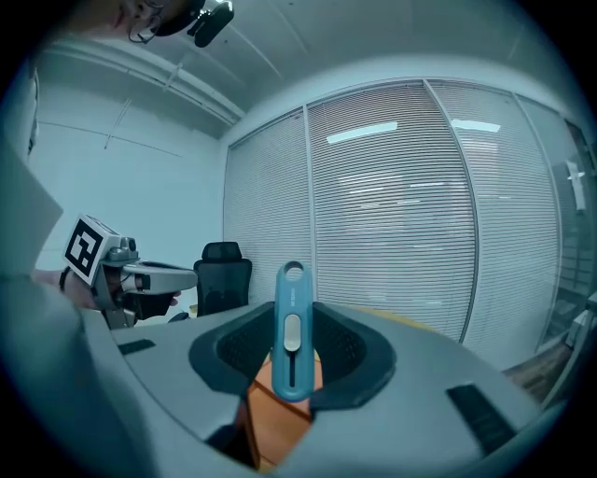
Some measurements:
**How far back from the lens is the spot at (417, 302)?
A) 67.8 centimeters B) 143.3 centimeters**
A)

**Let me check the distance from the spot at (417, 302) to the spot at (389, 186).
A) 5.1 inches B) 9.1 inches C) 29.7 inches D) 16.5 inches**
C)

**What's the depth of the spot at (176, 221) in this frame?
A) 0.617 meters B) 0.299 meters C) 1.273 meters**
C)

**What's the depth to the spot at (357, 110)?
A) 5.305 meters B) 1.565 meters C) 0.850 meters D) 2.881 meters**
C)

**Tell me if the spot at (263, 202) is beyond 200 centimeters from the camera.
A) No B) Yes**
A)

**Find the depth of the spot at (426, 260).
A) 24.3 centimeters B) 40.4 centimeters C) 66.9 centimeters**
C)

